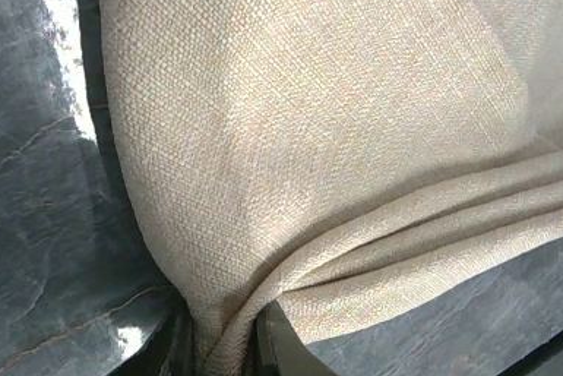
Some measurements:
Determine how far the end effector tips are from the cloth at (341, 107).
approx 6.2cm
